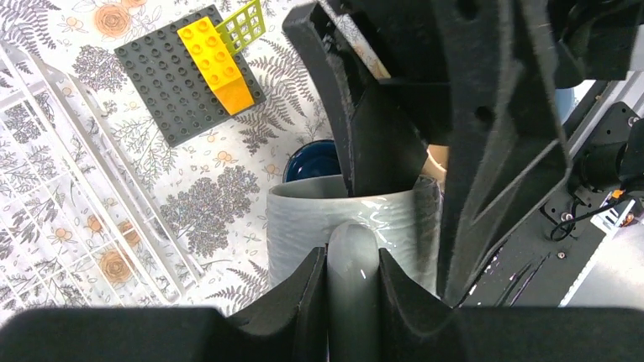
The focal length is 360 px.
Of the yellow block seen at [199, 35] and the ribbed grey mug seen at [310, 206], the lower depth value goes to the ribbed grey mug.
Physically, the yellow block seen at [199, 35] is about 0.10 m in length.
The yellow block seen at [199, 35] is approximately 0.03 m in width.
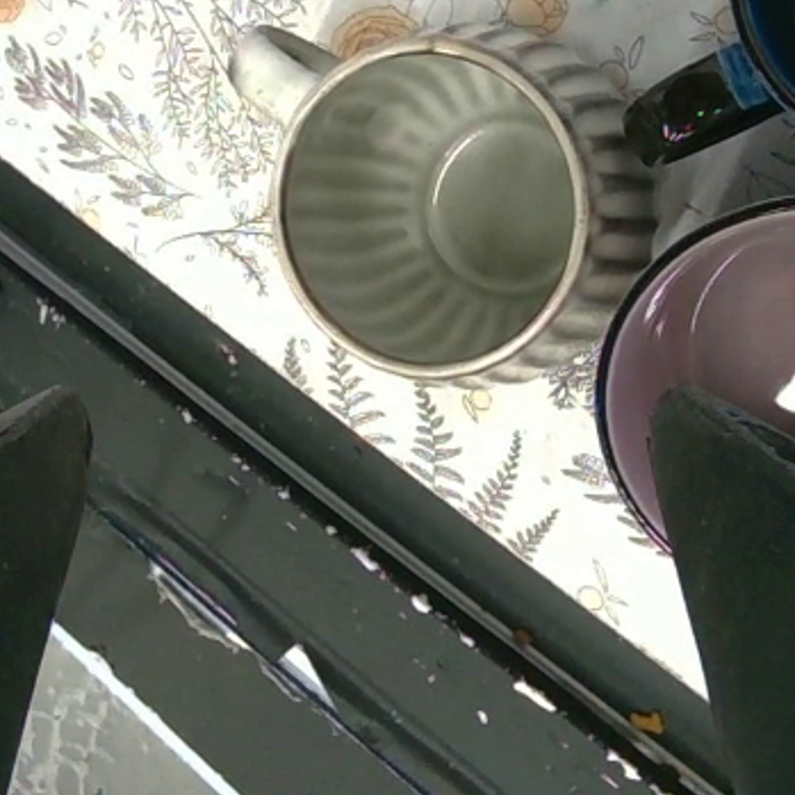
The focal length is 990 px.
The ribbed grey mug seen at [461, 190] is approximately 0.10 m in width.
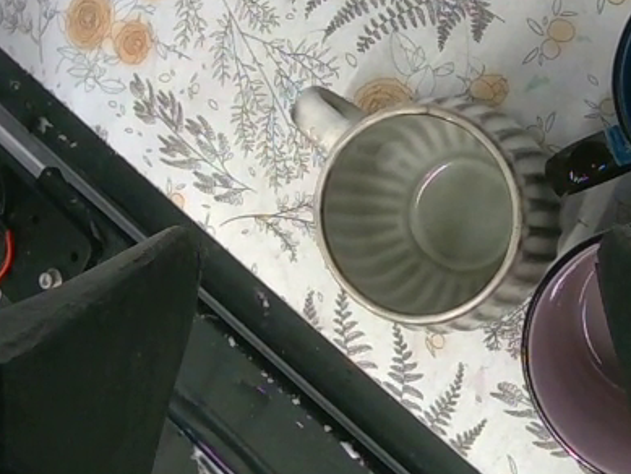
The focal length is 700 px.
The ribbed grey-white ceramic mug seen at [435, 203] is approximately 0.10 m in width.
